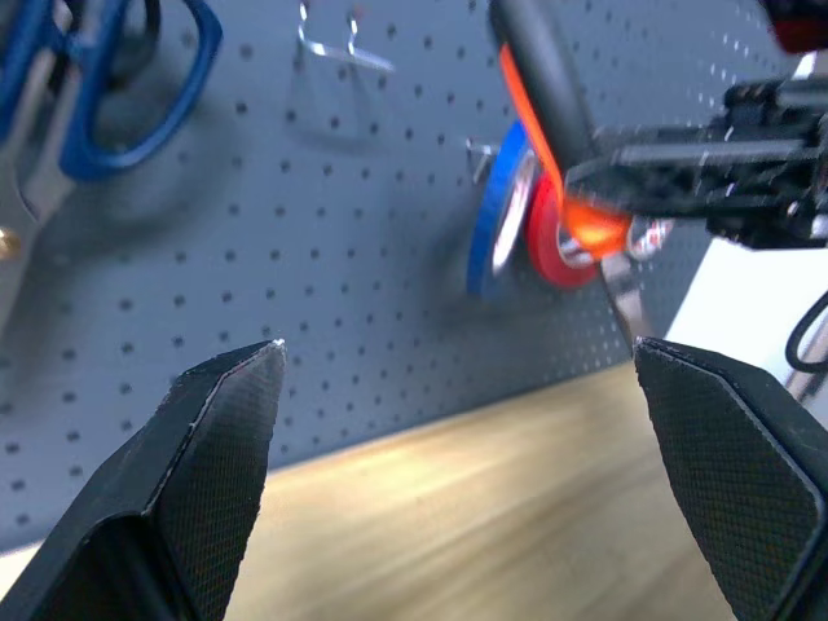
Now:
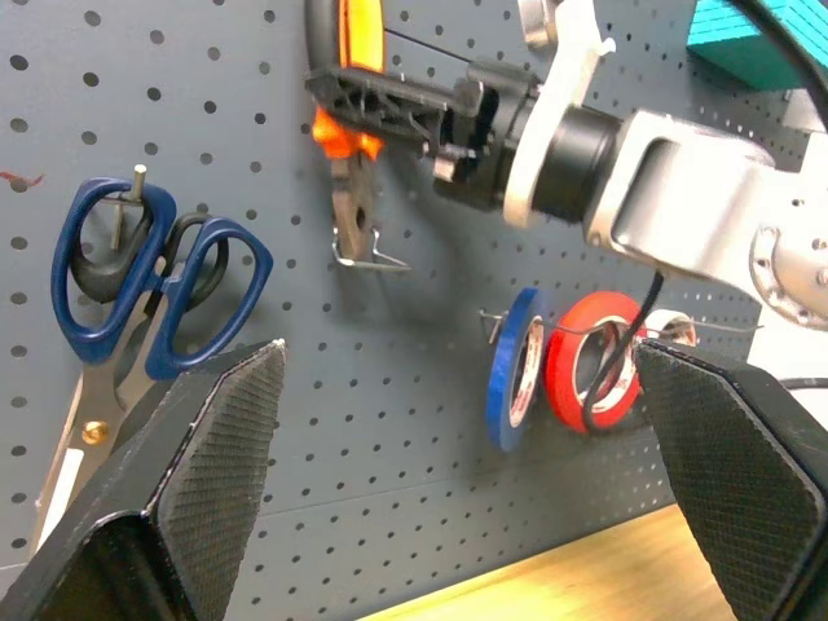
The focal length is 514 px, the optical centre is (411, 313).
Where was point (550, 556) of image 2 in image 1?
[507, 406]
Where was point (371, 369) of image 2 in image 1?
[341, 198]
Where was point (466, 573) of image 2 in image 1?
[428, 416]
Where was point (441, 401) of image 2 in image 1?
[417, 242]
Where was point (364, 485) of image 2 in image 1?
[329, 329]
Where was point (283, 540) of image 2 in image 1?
hidden
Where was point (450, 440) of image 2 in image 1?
[423, 285]
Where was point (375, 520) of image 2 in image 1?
[341, 366]
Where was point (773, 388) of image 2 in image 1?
on the gripper
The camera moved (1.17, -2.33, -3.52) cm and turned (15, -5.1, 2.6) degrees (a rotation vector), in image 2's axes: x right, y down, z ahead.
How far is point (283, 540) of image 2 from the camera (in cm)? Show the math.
Match in image 1: hidden, so can't triangulate
Estimated depth ≈ 34.0 cm
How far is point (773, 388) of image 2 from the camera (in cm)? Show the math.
Match in image 1: it moves with the camera, so can't triangulate
Estimated depth ≈ 7.5 cm
